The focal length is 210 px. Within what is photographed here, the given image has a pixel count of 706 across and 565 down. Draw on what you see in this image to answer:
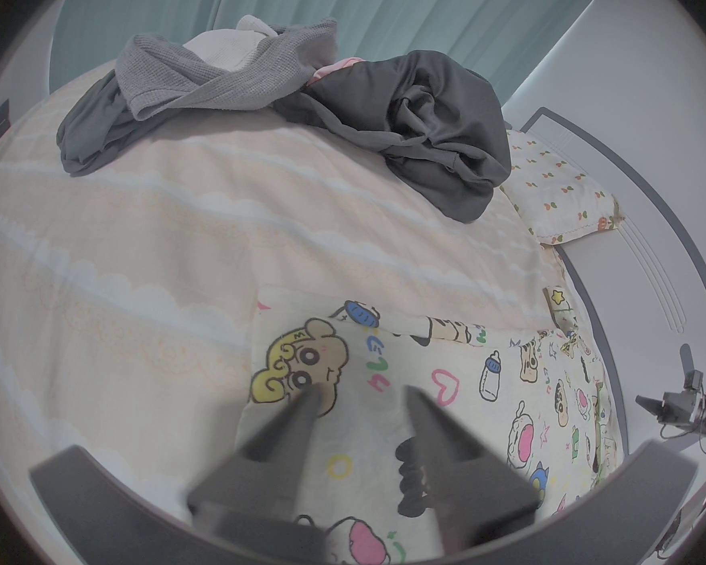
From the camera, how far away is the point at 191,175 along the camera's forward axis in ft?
0.40

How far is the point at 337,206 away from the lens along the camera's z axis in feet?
0.54

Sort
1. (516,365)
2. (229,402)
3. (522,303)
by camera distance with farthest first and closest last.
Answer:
(522,303), (516,365), (229,402)

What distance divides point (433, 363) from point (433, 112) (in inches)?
9.26

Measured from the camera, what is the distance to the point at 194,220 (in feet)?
0.35

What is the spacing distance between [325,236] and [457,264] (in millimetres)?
131

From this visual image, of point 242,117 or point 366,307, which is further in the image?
point 242,117

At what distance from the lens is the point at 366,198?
191mm

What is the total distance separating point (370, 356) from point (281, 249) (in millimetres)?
79

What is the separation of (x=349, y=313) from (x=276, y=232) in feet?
0.23

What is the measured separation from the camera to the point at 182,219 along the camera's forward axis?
0.10 m

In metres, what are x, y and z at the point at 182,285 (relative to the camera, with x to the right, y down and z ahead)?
(-0.084, 0.002, 0.086)

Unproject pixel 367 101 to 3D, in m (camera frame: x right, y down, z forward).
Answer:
(0.013, -0.188, 0.173)

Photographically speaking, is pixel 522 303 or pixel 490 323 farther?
pixel 522 303

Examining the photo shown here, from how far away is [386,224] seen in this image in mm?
179

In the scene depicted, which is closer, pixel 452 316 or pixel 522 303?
pixel 452 316

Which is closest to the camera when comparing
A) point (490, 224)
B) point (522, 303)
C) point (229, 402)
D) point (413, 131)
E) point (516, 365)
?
point (229, 402)

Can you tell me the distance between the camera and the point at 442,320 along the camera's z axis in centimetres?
13.1

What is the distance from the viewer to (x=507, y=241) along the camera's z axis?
0.997 ft

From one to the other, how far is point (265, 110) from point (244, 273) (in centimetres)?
26.8

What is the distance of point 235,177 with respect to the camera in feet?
0.45

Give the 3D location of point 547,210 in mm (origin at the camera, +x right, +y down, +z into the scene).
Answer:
(558, -210, 433)

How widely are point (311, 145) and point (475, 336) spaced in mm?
250
